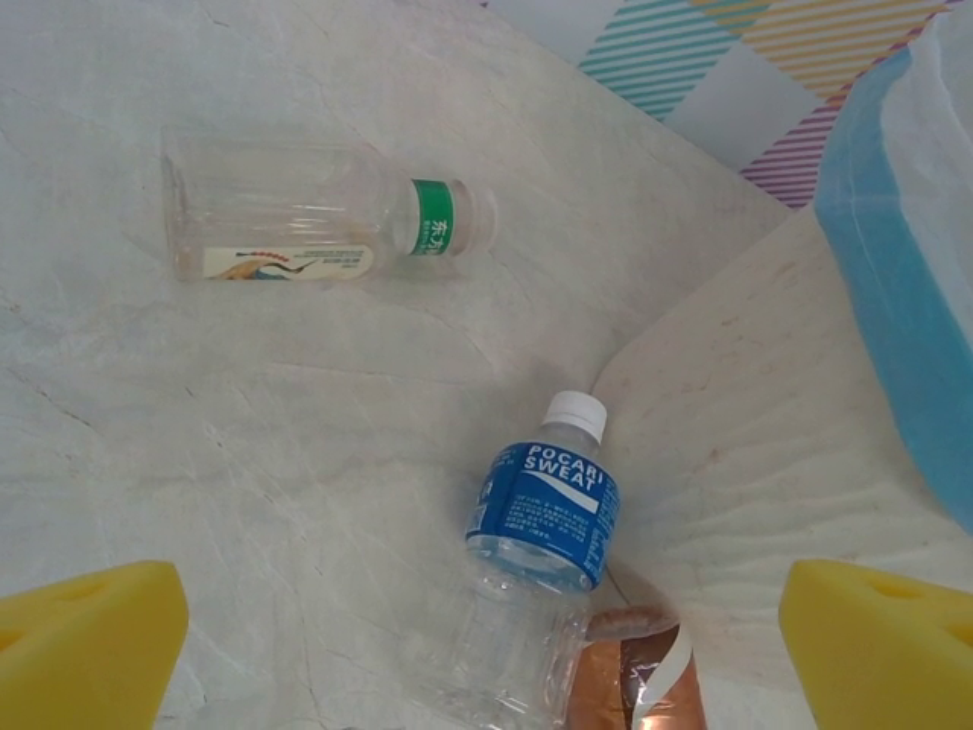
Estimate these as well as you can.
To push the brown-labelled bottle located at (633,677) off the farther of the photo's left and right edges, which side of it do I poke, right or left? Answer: right
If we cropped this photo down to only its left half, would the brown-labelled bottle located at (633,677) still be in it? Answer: no
